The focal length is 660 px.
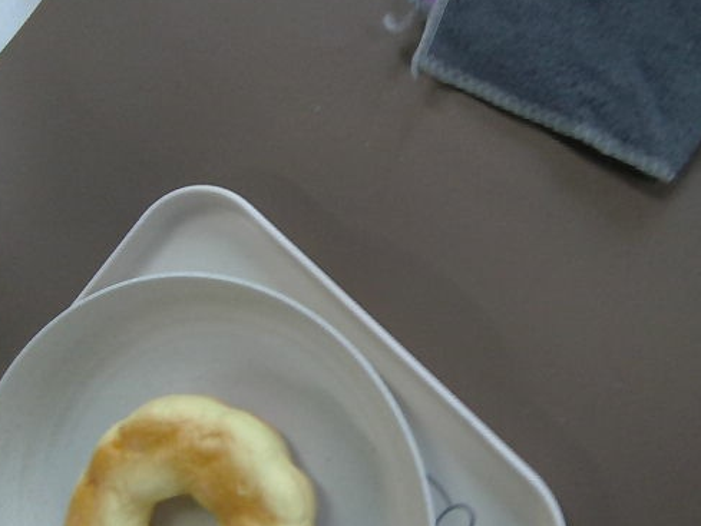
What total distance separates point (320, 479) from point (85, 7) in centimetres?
24.1

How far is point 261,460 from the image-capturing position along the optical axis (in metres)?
0.25

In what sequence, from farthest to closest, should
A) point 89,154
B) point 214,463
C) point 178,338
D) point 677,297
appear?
point 89,154 → point 178,338 → point 214,463 → point 677,297

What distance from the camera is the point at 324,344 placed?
27.0 cm

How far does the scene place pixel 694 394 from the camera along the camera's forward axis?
230 millimetres

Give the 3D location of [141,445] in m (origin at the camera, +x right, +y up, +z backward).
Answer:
(-0.081, -0.071, -0.268)

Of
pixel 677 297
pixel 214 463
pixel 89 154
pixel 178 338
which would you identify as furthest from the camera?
pixel 89 154

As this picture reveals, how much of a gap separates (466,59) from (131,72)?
15.5 centimetres

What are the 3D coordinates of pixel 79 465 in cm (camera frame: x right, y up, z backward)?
(-11.9, -8.9, -30.6)

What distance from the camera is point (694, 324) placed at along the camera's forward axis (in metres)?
0.23

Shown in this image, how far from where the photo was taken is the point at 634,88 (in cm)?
23.4

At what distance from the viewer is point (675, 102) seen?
0.23 metres

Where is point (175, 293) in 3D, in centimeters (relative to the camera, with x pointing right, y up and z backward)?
(-7.5, -1.3, -29.0)

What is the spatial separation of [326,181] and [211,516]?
5.78 inches

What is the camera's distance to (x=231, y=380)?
0.928 ft

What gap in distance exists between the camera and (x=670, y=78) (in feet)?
0.76

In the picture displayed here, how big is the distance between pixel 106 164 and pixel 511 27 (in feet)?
0.62

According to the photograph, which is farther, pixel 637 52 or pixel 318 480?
pixel 318 480

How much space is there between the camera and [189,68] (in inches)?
11.70

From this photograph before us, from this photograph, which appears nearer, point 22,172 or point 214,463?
point 214,463

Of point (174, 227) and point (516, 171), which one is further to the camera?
point (174, 227)

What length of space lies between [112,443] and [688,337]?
22.5cm

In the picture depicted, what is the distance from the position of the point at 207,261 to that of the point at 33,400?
3.94 inches
